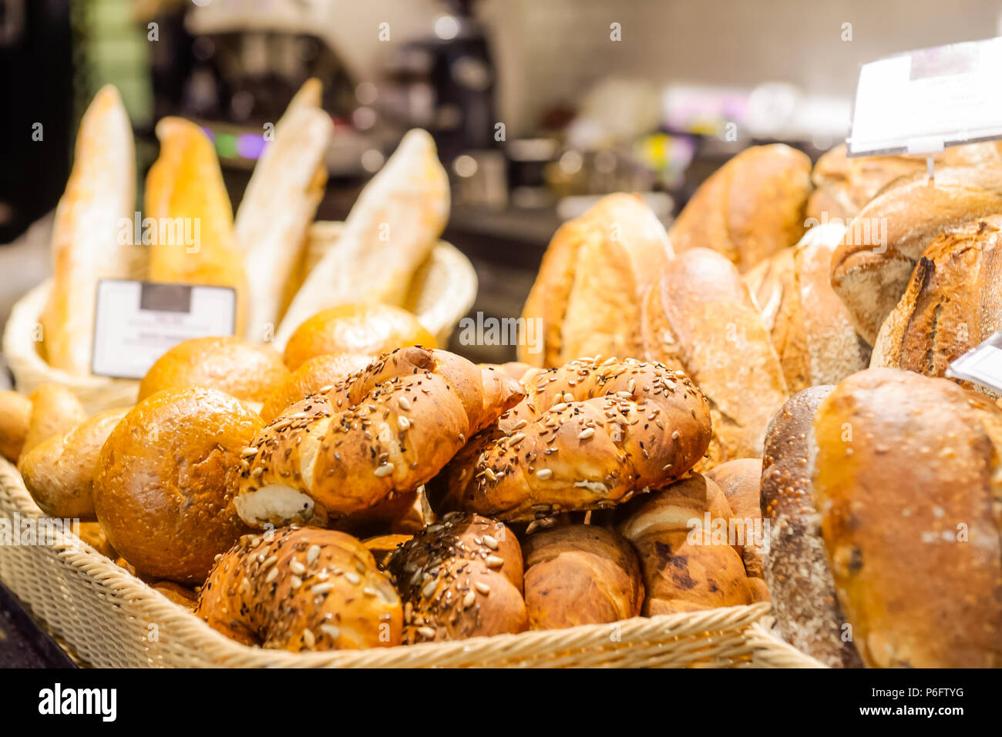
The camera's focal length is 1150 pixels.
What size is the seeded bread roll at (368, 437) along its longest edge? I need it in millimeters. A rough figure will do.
142 mm
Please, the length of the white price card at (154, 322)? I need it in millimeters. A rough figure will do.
104 mm
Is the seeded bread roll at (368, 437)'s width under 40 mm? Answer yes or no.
no
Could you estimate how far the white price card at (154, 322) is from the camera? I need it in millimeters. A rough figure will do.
814 mm
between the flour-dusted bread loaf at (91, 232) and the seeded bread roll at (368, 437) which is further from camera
the flour-dusted bread loaf
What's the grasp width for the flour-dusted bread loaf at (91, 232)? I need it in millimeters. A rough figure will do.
72 mm
